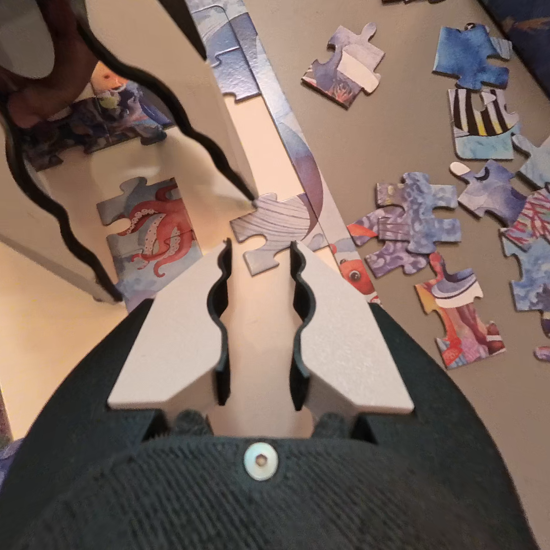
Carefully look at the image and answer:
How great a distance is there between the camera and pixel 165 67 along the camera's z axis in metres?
0.10

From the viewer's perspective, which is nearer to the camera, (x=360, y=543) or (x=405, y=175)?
(x=360, y=543)

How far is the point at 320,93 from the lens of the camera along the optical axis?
172 millimetres

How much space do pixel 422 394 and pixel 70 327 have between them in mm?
162

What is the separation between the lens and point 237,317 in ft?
0.49

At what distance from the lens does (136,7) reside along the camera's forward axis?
0.297ft

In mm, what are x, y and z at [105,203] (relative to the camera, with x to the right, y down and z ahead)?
(-97, -41, 154)

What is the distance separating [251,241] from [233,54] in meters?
0.12

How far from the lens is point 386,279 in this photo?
16.0 centimetres

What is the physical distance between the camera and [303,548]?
0.04 metres

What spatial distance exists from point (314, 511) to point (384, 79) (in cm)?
21.6

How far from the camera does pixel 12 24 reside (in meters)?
0.09

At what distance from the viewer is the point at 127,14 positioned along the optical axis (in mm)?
90

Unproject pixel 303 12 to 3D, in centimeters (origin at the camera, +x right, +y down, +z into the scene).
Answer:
(1.8, -17.1, 17.9)

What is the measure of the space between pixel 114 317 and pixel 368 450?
13.9cm

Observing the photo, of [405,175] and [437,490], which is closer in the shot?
[437,490]

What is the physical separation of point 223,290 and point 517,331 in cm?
16.3

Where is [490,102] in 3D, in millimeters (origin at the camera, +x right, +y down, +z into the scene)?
(133, -107, 176)

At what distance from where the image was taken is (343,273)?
15.7 cm

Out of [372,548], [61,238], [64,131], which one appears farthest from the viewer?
[64,131]

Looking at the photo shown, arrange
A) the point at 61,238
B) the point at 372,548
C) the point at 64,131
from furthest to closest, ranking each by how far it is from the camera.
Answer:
the point at 64,131, the point at 61,238, the point at 372,548

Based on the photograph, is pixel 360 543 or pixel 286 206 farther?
pixel 286 206

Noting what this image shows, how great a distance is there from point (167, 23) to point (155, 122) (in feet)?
0.24
